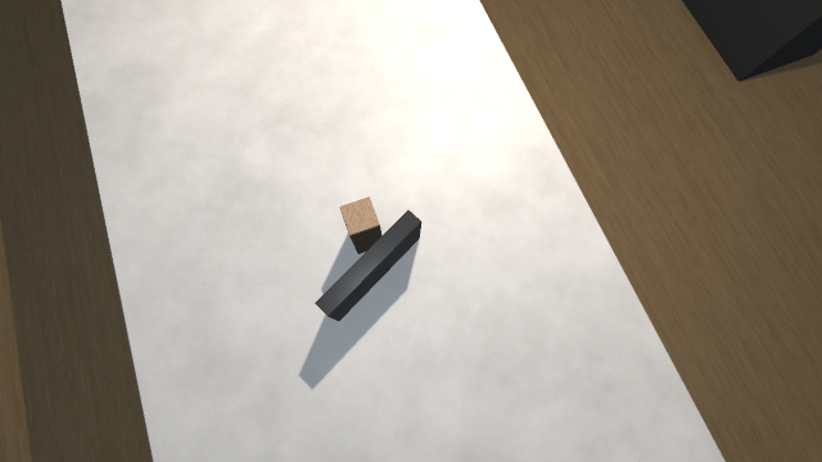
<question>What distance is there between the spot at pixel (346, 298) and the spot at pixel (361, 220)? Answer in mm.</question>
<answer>71 millimetres</answer>
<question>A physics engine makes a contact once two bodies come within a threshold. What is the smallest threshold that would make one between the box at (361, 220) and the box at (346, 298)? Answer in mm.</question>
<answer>5 millimetres</answer>
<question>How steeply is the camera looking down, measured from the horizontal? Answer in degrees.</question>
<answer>74 deg</answer>
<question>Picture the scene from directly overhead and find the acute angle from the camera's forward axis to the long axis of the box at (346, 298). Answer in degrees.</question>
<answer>40 deg</answer>
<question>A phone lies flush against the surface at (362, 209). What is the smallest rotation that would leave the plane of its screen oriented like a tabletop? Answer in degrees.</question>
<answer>0 deg</answer>
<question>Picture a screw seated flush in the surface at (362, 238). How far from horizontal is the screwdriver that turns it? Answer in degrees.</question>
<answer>1 deg</answer>
